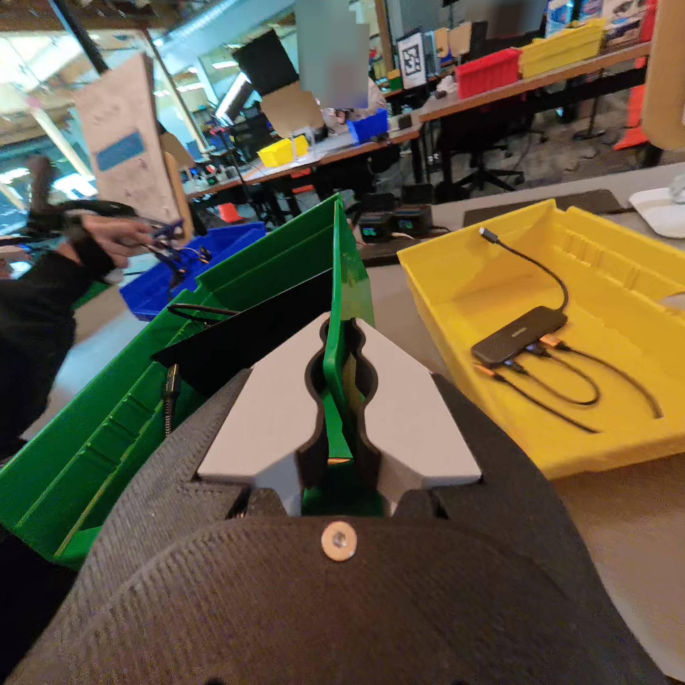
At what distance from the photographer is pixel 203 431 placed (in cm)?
7.4

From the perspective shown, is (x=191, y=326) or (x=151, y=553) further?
(x=191, y=326)

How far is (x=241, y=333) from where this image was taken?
9.72 inches

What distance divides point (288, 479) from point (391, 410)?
3.1cm

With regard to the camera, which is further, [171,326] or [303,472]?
[171,326]

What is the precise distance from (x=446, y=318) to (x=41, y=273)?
0.54 metres

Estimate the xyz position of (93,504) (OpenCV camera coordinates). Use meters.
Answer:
(-0.154, 0.100, 0.184)

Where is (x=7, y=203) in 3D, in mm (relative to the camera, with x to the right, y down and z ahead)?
(-5234, -2175, 4637)

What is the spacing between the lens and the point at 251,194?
2273 millimetres

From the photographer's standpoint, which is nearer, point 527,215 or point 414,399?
point 414,399

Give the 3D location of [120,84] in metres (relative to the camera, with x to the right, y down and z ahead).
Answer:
(-0.578, -0.673, 0.770)

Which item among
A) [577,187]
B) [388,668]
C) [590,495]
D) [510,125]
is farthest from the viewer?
[510,125]

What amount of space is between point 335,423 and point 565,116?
453.6cm

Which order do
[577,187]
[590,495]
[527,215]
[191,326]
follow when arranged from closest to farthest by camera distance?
[590,495], [191,326], [527,215], [577,187]

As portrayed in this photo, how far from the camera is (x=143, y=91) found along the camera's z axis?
0.74m

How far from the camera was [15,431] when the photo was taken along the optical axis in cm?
41.3

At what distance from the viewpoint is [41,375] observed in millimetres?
409

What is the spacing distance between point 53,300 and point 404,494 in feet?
1.66

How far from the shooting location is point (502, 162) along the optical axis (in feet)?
9.16

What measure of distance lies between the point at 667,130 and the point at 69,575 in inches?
39.69

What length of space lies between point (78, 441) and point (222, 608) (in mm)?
214

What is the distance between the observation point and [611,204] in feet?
1.69

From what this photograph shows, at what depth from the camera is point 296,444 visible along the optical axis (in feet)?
0.23
